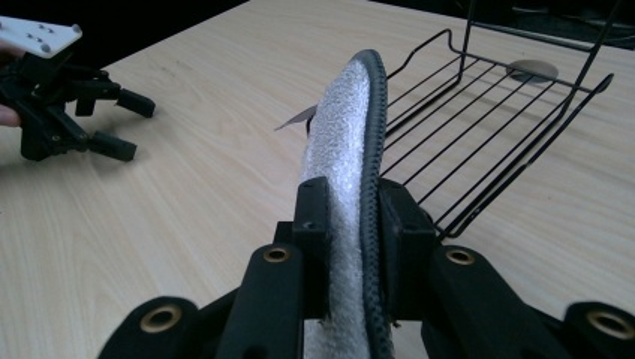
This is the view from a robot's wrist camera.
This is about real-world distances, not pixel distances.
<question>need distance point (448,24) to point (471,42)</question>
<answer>6.1 centimeters</answer>
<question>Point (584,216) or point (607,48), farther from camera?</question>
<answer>point (607,48)</answer>
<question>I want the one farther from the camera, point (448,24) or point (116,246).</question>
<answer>point (448,24)</answer>
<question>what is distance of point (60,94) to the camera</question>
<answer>33.5 centimeters</answer>
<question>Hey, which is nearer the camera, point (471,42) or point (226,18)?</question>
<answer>point (471,42)</answer>
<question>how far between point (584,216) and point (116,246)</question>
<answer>36.6 centimeters</answer>
